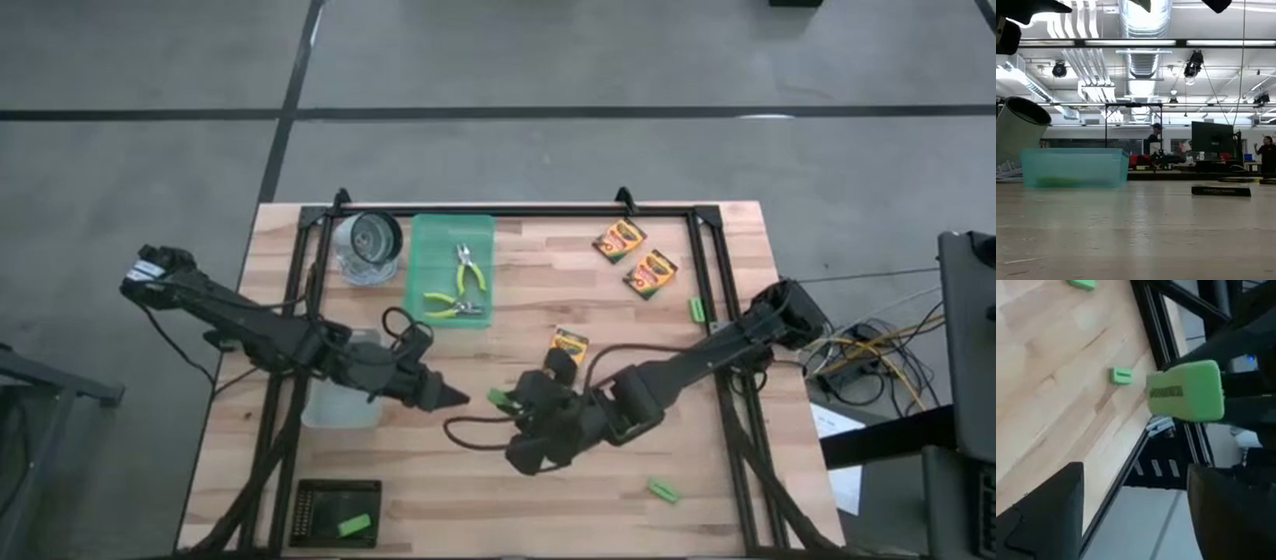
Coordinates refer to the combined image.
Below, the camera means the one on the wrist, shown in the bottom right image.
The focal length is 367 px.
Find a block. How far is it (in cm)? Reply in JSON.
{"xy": [1188, 392], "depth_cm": 13.2}
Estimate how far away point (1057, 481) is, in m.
0.09
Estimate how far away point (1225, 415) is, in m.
0.15
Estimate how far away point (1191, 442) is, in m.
0.73
